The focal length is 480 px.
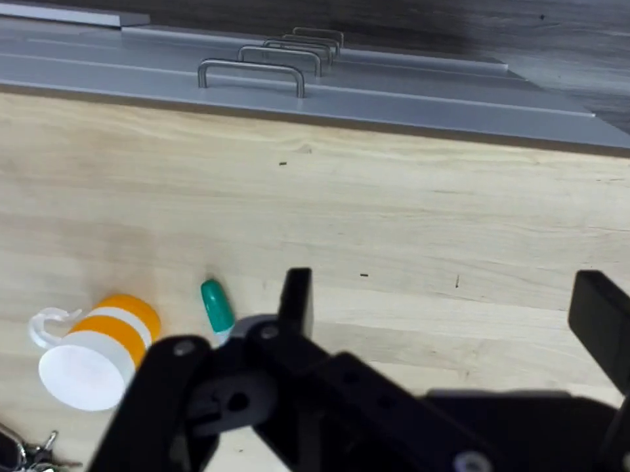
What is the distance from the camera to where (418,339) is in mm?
471

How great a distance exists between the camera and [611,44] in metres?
1.149

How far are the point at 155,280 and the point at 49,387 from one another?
12.4cm

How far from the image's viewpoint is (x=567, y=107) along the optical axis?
591 millimetres

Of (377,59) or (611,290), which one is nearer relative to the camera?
(611,290)

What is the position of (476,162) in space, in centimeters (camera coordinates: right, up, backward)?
(13.3, 6.0, -38.7)

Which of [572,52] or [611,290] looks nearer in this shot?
[611,290]

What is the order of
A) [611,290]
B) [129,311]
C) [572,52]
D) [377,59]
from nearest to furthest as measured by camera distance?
[611,290], [129,311], [377,59], [572,52]

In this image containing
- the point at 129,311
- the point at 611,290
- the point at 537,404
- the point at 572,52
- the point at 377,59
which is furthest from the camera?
the point at 572,52

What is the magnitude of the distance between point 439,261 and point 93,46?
2.012 ft

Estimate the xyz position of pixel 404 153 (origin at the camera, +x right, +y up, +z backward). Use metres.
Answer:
(0.074, 0.068, -0.391)

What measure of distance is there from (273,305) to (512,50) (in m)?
1.045

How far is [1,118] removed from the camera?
423mm

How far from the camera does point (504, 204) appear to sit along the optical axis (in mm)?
399

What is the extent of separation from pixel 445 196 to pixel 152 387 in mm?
343

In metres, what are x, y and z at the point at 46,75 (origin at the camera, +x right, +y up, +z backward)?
(-0.252, 0.152, -0.477)

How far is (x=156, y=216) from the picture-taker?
44.6 cm

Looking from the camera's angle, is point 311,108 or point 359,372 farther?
point 311,108

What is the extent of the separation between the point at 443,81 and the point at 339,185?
379 mm

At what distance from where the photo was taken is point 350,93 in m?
0.548

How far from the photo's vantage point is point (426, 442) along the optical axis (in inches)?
2.83

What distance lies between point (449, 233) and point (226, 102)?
0.749ft

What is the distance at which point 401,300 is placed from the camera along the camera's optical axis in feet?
1.486
